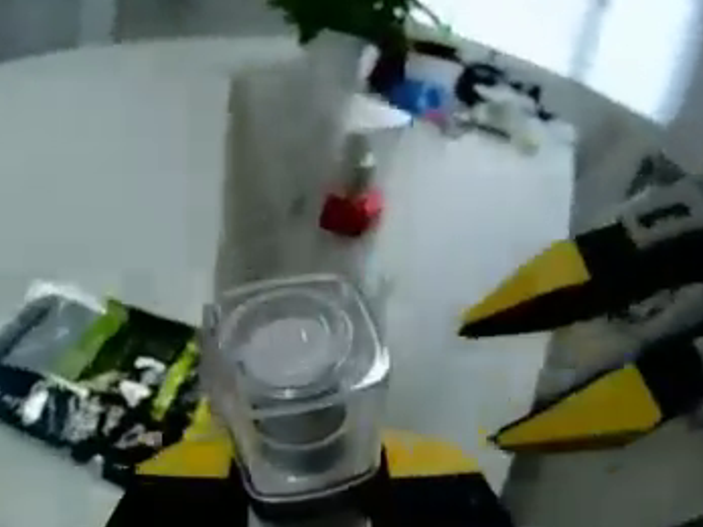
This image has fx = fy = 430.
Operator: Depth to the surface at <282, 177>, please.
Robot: 0.121 m
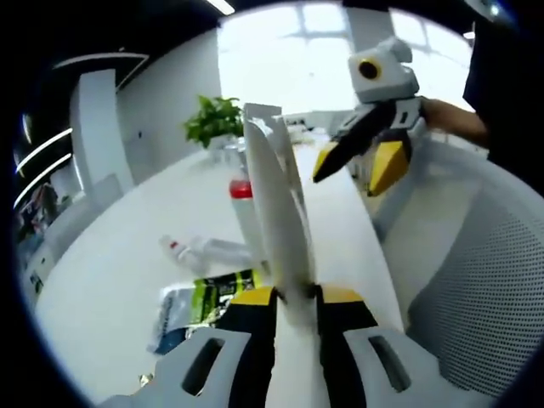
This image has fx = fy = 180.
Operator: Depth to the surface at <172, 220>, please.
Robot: 0.378 m
